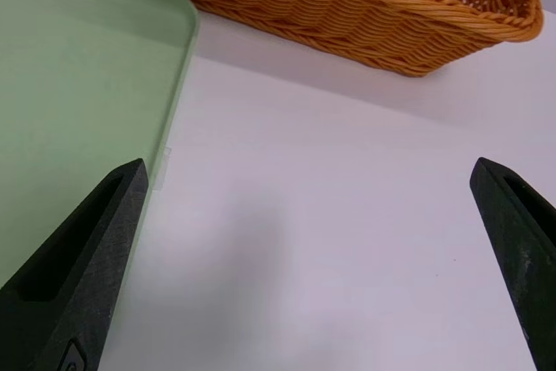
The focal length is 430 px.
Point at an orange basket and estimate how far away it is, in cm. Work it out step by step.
Pixel: (359, 12)
Endpoints: (214, 14), (543, 14)
Span in the image = 543 - 214 = 329 px
Real span ≈ 23.6 cm
Distance = focal length * real span / span in the image = 430 * 23.6 / 329 = 30.8 cm
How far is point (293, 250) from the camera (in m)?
0.257
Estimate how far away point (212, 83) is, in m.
0.301
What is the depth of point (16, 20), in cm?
28.0
